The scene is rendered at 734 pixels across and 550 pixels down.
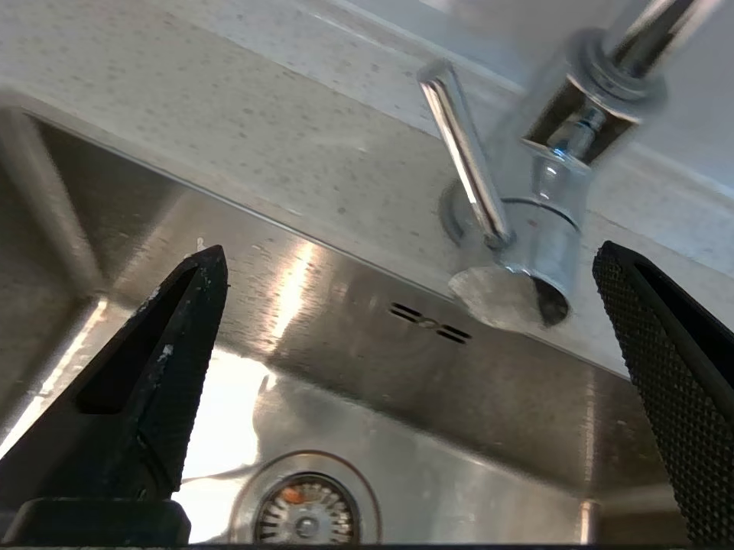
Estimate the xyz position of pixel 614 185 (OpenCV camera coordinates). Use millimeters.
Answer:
(142, -52, 285)

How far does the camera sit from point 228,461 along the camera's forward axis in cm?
39.6

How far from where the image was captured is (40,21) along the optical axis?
0.26 m

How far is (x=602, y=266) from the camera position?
11.7 centimetres

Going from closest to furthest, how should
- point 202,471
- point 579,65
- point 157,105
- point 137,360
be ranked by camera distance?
point 137,360, point 579,65, point 157,105, point 202,471

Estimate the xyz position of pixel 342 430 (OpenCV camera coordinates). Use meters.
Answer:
(-0.021, 0.136, 0.435)

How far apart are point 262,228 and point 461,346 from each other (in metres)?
0.14

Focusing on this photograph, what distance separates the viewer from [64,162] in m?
0.27

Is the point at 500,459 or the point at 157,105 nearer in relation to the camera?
the point at 157,105

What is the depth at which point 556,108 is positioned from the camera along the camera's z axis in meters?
0.19

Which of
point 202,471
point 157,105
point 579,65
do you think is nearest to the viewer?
point 579,65

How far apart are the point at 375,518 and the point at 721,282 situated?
30.3 centimetres

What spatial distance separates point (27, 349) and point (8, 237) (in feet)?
0.38

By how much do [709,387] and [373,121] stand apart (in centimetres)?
24.8

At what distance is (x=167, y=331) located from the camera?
90 mm

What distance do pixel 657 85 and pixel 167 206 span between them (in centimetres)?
24.0

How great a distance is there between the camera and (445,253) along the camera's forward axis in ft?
0.88

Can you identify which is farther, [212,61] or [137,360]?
[212,61]

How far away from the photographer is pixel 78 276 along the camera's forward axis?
381 millimetres

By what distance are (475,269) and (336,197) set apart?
10.5cm

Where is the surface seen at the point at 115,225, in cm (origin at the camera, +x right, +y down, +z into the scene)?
(-15.8, -3.1, 31.5)

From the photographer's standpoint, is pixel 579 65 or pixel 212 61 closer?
pixel 579 65

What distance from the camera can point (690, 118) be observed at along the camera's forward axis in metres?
0.24
